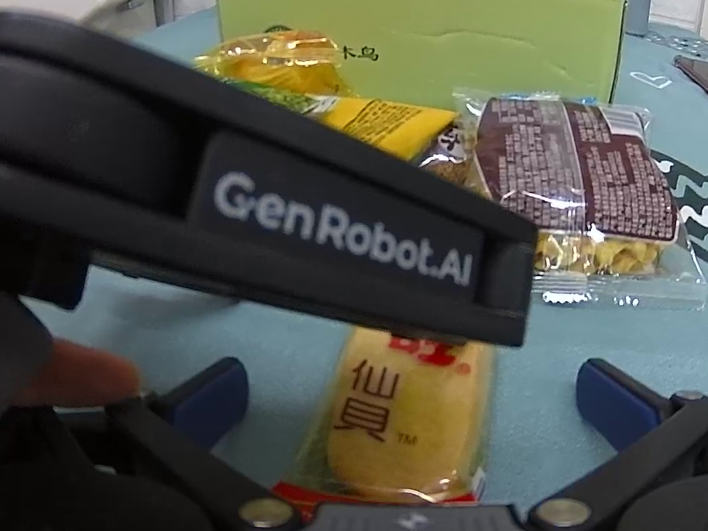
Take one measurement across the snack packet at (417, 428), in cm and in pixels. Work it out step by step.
Real size ≈ 4.3 cm
Edge pixels: (315, 420), (485, 434)
Size in the image = √((485 - 315)² + (434 - 420)²) = 171 px
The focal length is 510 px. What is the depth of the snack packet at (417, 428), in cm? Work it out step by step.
Distance from the camera = focal length · real size / size in the image = 510 · 4.3 / 171 = 12.8 cm
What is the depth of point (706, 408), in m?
0.082
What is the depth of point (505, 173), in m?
0.192
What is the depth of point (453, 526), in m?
0.054
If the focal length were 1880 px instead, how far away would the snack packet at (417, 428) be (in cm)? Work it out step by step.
Distance from the camera = focal length · real size / size in the image = 1880 · 4.3 / 171 = 47.3 cm
